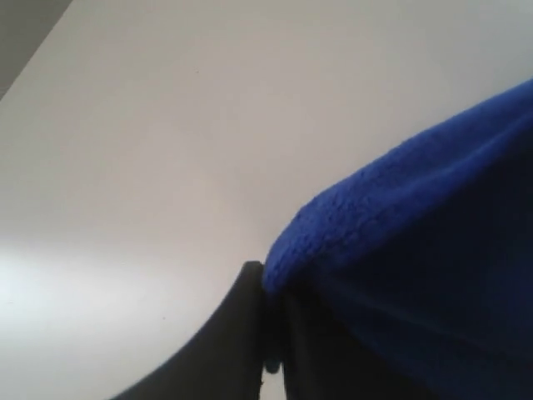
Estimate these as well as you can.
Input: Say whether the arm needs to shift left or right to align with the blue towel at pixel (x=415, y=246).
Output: right
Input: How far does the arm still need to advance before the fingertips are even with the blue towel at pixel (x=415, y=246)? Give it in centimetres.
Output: 2.0
